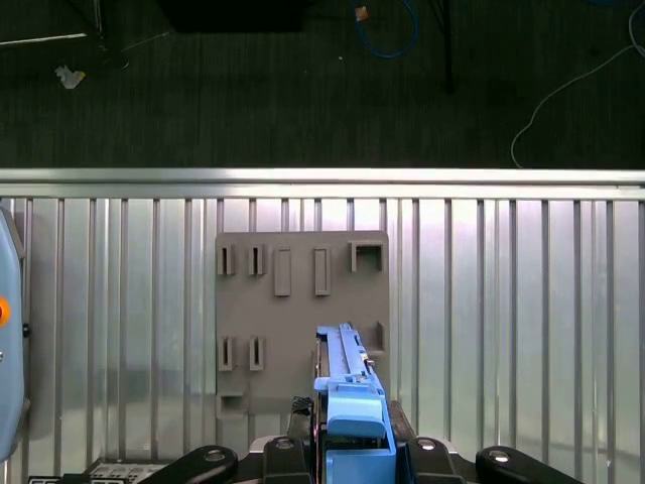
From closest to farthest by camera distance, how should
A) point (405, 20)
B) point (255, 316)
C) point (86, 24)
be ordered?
point (255, 316)
point (86, 24)
point (405, 20)

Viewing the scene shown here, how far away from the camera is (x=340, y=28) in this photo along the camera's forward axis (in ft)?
4.30

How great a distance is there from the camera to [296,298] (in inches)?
18.65

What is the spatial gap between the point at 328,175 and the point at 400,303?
17.8cm

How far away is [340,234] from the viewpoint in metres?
0.48

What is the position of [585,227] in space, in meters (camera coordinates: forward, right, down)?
(0.487, 0.323, -0.024)

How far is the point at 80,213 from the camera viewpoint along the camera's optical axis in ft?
1.59

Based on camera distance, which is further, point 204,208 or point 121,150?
point 121,150

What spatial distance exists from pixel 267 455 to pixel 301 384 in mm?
393

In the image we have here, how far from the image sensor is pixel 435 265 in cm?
48.6

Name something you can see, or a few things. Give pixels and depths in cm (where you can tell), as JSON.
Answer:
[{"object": "grey holder plate", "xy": [302, 303], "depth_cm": 47.4}, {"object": "disk", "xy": [346, 378]}]

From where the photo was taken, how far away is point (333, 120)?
131.0 cm

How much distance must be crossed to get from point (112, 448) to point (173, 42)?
4.158 ft

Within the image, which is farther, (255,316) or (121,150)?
(121,150)

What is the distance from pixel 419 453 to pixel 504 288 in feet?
1.42

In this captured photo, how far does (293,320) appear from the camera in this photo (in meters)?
0.47

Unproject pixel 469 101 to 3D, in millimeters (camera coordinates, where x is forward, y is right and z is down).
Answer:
(1305, 481, -479)

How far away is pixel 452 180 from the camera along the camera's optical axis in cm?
48.6
